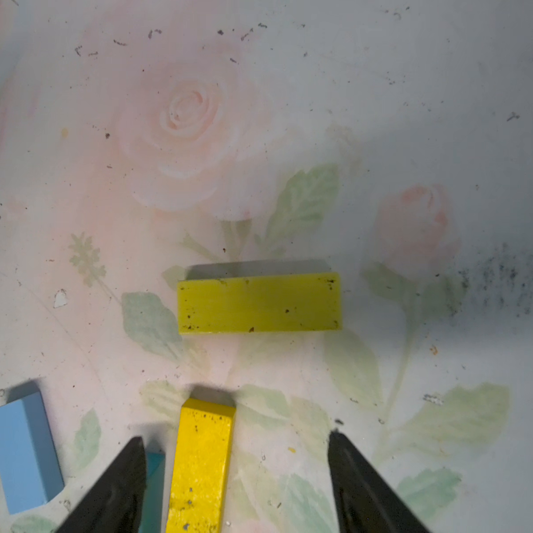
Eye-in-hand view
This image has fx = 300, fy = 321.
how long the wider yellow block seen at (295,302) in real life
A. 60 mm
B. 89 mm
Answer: B.
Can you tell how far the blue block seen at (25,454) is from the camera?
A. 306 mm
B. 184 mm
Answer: B.
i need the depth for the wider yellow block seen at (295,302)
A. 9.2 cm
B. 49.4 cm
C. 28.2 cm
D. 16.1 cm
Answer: D.
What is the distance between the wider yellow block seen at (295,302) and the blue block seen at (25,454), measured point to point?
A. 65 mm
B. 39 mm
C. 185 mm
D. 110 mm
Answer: C.
